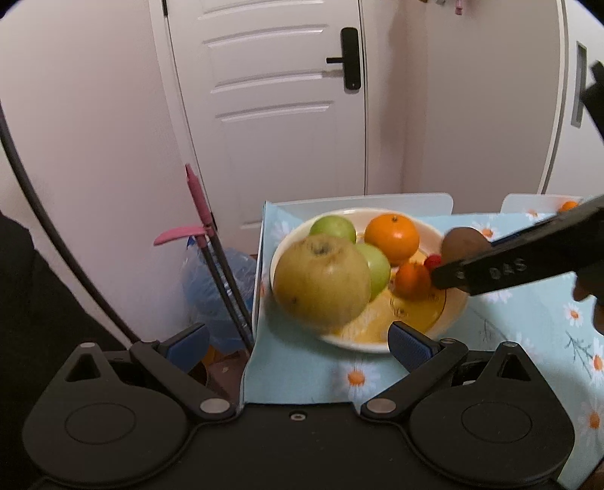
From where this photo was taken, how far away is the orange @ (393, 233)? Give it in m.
roughly 0.283 meters
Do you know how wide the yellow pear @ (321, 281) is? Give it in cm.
roughly 7.0 centimeters
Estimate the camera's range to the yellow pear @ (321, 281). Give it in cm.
roughly 18.1 centimeters
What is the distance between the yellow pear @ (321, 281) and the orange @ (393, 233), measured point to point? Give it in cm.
roughly 13.8 centimeters
